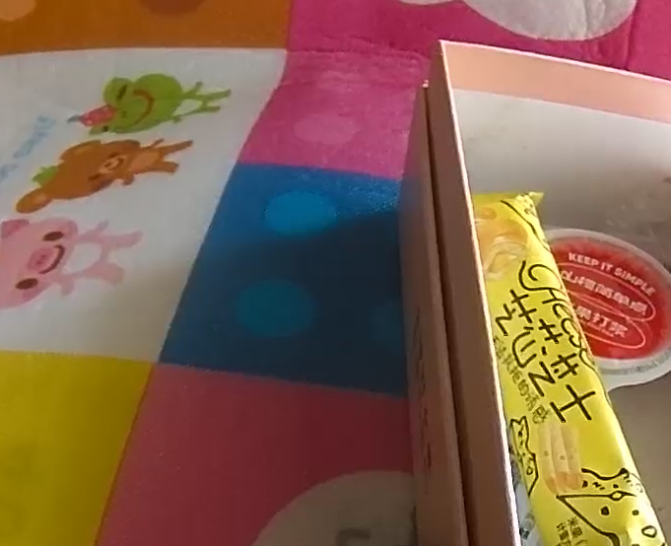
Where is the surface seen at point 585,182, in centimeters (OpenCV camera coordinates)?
(8.1, -3.1, 23.4)

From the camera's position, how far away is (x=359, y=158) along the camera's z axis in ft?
0.89

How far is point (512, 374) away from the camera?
0.568 ft

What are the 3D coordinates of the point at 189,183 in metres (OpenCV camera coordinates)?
(-0.053, -0.033, 0.265)

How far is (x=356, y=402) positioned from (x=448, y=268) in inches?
2.38

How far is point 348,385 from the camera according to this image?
0.20 meters

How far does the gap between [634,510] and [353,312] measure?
0.10 metres

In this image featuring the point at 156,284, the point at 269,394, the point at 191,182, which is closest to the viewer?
the point at 269,394

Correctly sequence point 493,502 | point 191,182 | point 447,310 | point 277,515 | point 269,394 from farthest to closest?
point 191,182, point 269,394, point 277,515, point 447,310, point 493,502

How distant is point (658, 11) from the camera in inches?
12.22

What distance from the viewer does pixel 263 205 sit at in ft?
0.83

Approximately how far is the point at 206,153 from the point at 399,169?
0.243 feet

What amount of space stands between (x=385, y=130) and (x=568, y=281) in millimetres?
106

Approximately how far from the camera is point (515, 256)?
19.5 cm

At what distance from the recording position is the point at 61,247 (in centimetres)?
24.6

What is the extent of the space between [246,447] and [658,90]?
0.539ft

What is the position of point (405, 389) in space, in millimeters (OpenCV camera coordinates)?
(19, 31, 197)

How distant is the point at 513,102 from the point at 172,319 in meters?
0.12

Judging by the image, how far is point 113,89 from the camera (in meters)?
0.33

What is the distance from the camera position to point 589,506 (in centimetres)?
14.7

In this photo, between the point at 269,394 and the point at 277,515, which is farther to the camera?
the point at 269,394

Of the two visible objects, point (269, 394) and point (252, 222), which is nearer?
point (269, 394)
